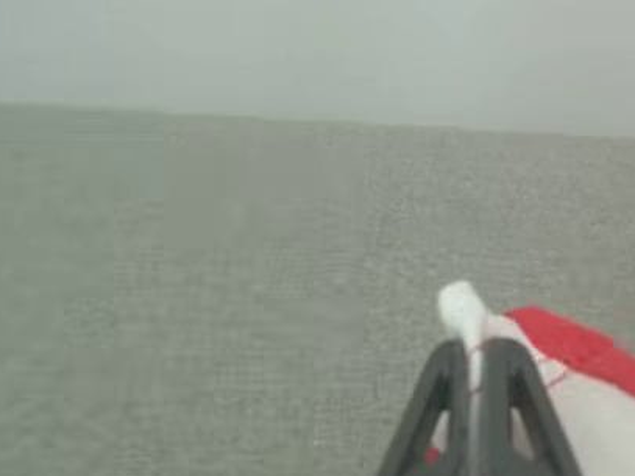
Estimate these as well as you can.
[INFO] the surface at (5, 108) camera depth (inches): 16.9
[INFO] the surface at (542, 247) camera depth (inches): 10.8
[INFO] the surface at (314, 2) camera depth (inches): 20.8
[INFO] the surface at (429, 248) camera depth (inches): 10.8
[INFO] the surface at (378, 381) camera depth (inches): 8.5
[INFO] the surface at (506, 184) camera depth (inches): 12.7
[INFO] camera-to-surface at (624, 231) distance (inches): 11.2
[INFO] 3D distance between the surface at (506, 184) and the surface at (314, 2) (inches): 10.0
